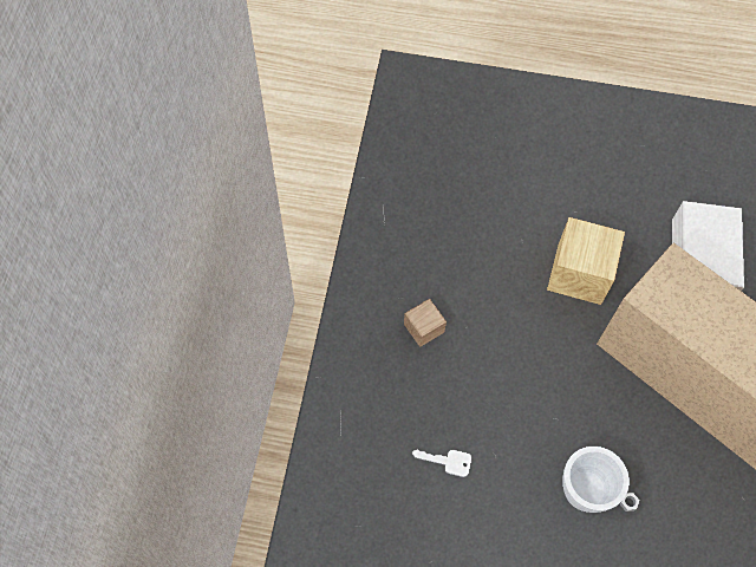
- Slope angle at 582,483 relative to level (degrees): 0 deg
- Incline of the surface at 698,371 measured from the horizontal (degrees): 90 deg
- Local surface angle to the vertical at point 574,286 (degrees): 0 deg
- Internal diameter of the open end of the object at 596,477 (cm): 4.2 cm
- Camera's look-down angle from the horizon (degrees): 64 deg
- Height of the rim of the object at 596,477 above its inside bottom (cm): 3.6 cm
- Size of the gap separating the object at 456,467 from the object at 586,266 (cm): 17.0 cm
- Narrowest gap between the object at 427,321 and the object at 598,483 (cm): 15.3 cm
